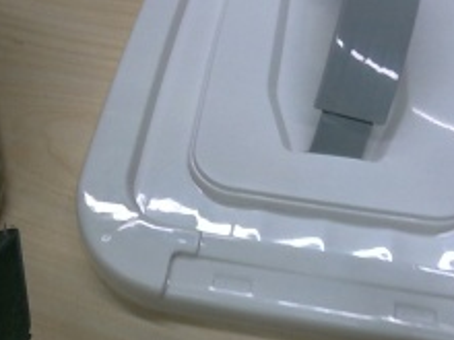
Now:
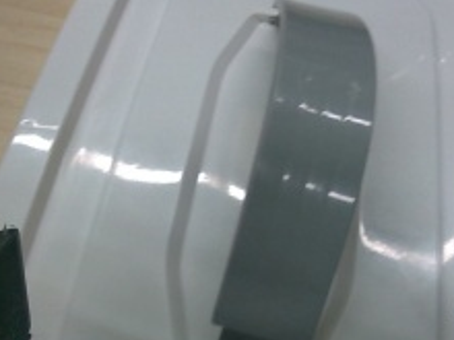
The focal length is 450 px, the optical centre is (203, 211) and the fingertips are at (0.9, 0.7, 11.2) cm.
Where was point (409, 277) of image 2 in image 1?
[448, 95]
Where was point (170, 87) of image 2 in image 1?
out of view
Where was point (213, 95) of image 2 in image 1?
out of view
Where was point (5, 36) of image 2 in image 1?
out of view
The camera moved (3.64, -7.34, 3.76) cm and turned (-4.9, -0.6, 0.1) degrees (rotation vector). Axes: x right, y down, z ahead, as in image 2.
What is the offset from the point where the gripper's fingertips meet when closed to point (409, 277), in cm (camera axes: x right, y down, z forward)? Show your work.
Same point in image 1: (448, 95)
Lens distortion: small
With the camera's turn undone = (448, 95) rotated by (4.9, 0.6, -0.1) degrees = (461, 52)
Shift in y = 52 - 277 = -225 px
Pixels from centre = 52 - 211 = -159 px
Depth = (focal length × move down - pixels from centre × move ahead) / shift = (450 × (-7.34) - (-159) × 3.76) / (-225) = (-3303 - (-597.84)) / (-225) = -2705.16 / (-225) = 12.0 cm
Right of the camera = (x - centre x) × depth / focal length = (409 - 203) × 12.0 / 450 = 5.5 cm
Down from the camera = (y - centre y) × depth / focal length = (277 - 211) × 12.0 / 450 = 1.8 cm
From the fingertips = (right, down, depth) - fingertips = (5.5, 1.8, 12.0) - (0.9, 0.7, 11.2) = (4.6, 1.1, 0.8) cm
If I closed now, would that point be between the fingertips? maybe
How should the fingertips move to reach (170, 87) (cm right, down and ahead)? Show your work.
Same point in image 1: out of view, so can't triangulate
Estimated depth ≈ 15.8 cm
Right of the camera = (x - centre x) × depth / focal length = (170 - 203) × 15.8 / 450 = -1.2 cm
Down from the camera = (y - centre y) × depth / focal length = (87 - 211) × 15.8 / 450 = -4.4 cm
From the fingertips = (right, down, depth) - fingertips = (-1.2, -4.4, 15.8) - (0.9, 0.7, 11.2) = (-2.1, -5.1, 4.6) cm
If I closed now, would that point be between the fingertips? no
